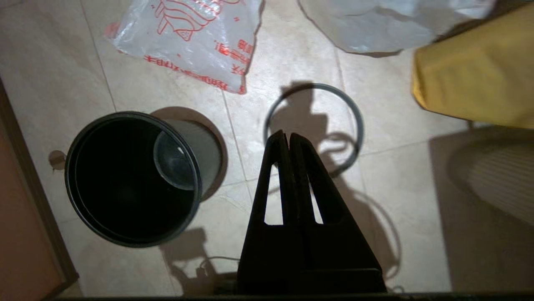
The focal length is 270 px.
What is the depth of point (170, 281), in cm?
81.9
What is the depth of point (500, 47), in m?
0.397
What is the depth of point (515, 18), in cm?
37.0
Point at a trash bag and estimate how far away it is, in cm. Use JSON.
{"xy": [190, 36], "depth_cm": 57.4}
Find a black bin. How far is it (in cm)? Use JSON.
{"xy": [143, 165], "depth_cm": 69.6}
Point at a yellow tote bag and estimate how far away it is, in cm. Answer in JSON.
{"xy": [473, 69], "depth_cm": 46.4}
